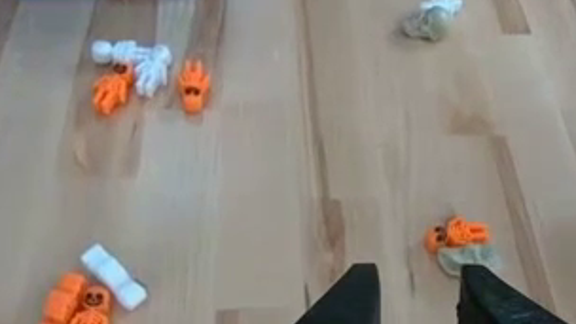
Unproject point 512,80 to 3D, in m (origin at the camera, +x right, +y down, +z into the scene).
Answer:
(0.153, -0.056, 0.409)

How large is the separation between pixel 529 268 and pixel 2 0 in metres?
0.366

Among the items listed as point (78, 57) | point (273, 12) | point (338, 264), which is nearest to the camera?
point (338, 264)

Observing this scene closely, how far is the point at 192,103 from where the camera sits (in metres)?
0.374

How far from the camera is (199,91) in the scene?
0.378 m

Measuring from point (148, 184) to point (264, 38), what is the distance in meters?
0.133

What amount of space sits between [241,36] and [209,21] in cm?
2.5

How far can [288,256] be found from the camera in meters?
0.322

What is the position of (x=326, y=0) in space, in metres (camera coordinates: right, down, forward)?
(0.029, -0.114, 0.449)

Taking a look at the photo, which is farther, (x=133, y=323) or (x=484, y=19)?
(x=484, y=19)

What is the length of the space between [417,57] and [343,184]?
0.121 meters

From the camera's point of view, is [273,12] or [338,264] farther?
[273,12]

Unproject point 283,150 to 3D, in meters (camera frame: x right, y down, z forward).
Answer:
(-0.001, -0.006, 0.364)

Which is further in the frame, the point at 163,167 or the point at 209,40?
the point at 209,40

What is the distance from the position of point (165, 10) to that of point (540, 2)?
0.908 feet

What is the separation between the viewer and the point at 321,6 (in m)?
0.444

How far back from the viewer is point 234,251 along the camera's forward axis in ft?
1.058

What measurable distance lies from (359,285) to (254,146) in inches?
10.74

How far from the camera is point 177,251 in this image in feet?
1.056

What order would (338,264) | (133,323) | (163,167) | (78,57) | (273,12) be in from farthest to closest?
(273,12)
(78,57)
(163,167)
(338,264)
(133,323)

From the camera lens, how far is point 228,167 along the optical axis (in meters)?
0.355

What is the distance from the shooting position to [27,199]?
33.7cm

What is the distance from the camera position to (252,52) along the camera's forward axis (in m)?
0.412
